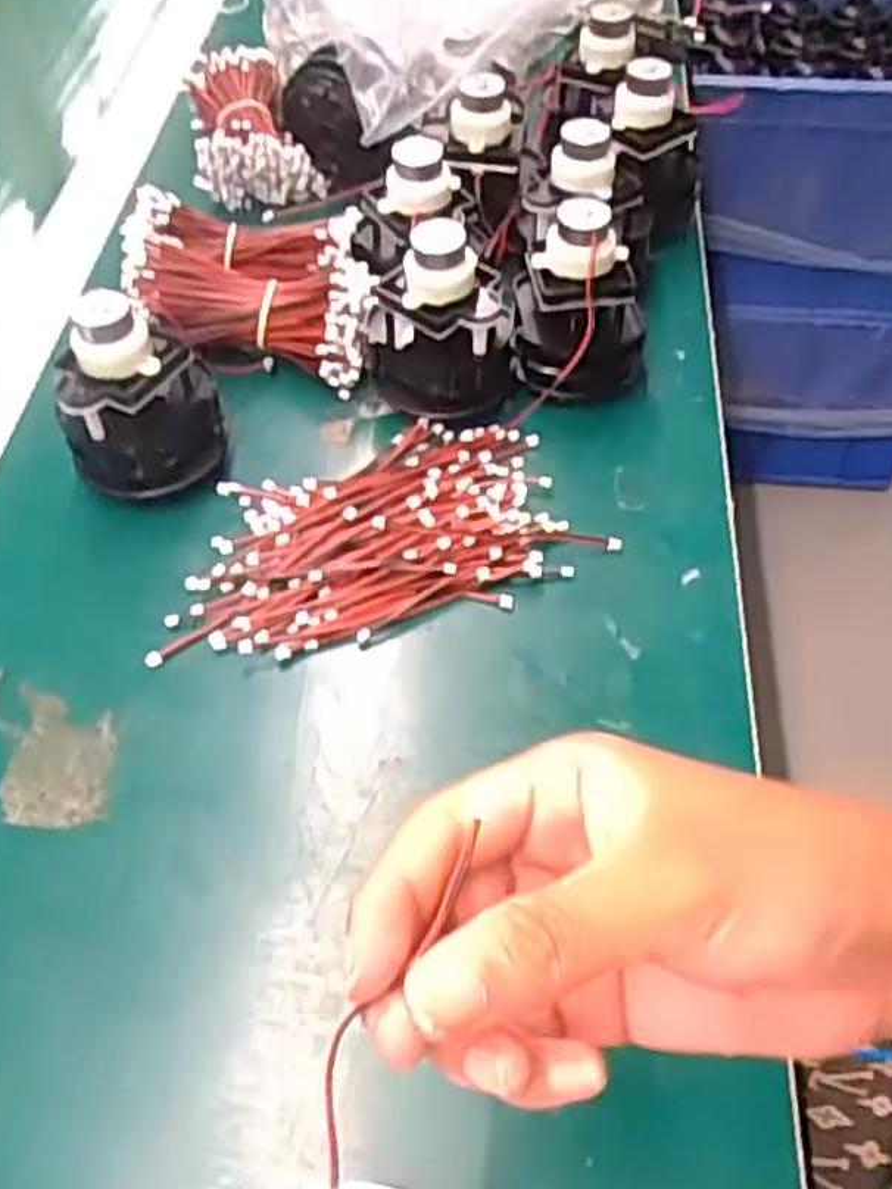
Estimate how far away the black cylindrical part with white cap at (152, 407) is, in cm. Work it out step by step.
Endpoints: (124, 292), (124, 502)
Real size ≈ 9.2 cm
Apparent size = 502 - 292 = 210 px
Focal length ≈ 1040 px
Depth = focal length * real size / apparent size = 1040 * 9.2 / 210 = 45.6 cm
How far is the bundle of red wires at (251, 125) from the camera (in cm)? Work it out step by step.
Endpoints: (209, 51), (277, 210)
Real size ≈ 10.6 cm
Apparent size = sqrt((277 - 209)^2 + (210 - 51)^2) = 173 px
Depth = focal length * real size / apparent size = 1040 * 10.6 / 173 = 63.7 cm
